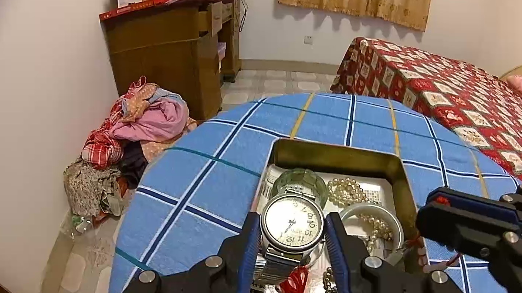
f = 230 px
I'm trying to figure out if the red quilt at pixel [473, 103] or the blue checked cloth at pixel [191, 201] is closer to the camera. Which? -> the blue checked cloth
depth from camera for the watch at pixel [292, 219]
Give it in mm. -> 117mm
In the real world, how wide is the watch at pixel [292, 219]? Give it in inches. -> 1.2in
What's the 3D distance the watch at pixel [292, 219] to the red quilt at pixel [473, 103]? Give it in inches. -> 30.4in
